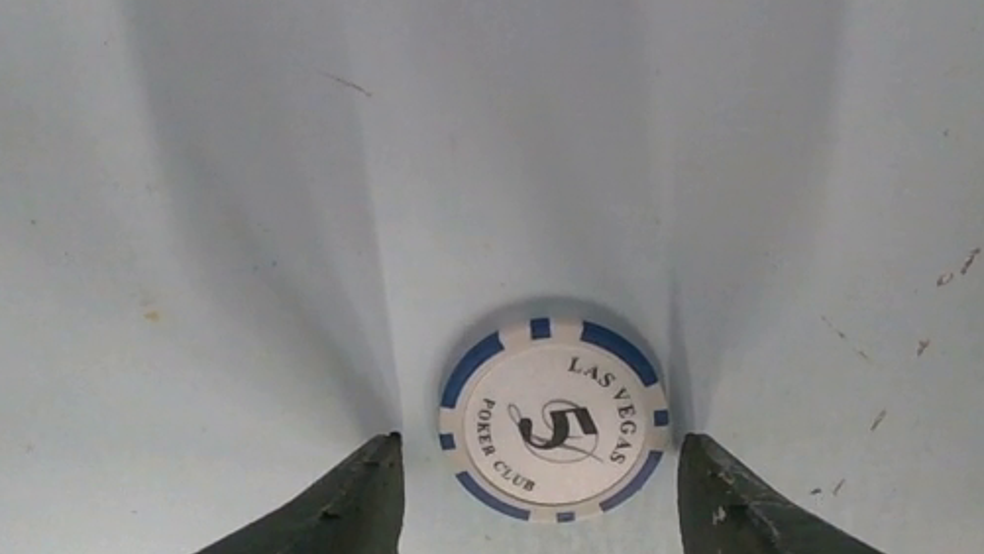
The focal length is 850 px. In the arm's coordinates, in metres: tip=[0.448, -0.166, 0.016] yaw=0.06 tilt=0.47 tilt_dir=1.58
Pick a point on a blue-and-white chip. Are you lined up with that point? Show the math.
Blue-and-white chip: pixel (552, 399)
Spot straight below the gripper: (540, 454)
Offset right in the picture ≈ 0.002 m
Offset up in the picture ≈ 0.011 m
Picture right, in the arm's axes = (cos(yaw), sin(yaw)) = (cos(0.06), sin(0.06)) = (0.998, 0.060)
Picture up, in the arm's axes = (-sin(yaw), cos(yaw)) = (-0.060, 0.998)
Move = offset right × picture right + offset up × picture up = 0.002 × (0.998, 0.060) + 0.011 × (-0.060, 0.998) = (0.001, 0.011) m
Goal = tip + move = (0.448, -0.166) + (0.001, 0.011) = (0.449, -0.155) m
Distance to move = √(0.001² + 0.011²) = 0.011 m
Lined up (within 0.02 m)? 0.011 < 0.02, so yes
